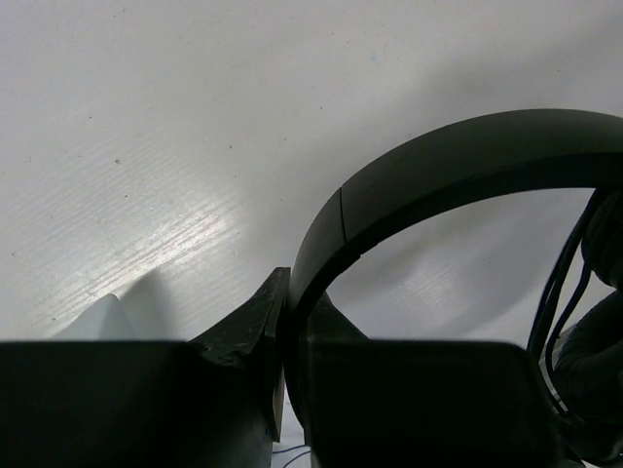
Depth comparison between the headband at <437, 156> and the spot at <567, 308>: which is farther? The spot at <567, 308>
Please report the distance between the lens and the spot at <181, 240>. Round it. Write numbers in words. Twenty-six centimetres
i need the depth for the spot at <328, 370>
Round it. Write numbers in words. Three centimetres
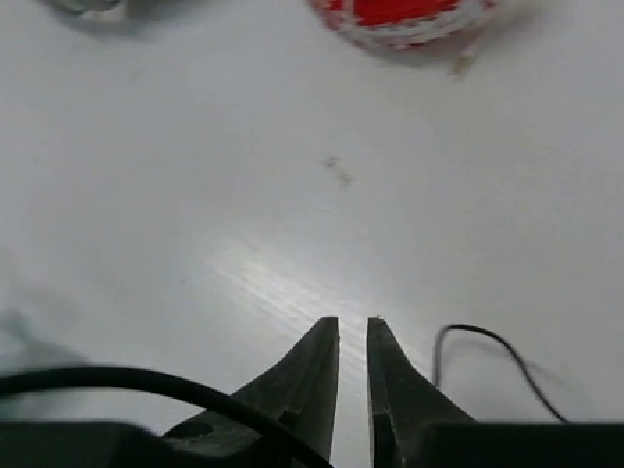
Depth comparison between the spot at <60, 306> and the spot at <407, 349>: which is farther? The spot at <60, 306>
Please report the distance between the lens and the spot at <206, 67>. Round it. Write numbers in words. Thirty-nine centimetres
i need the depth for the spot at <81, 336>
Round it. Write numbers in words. Thirty-five centimetres
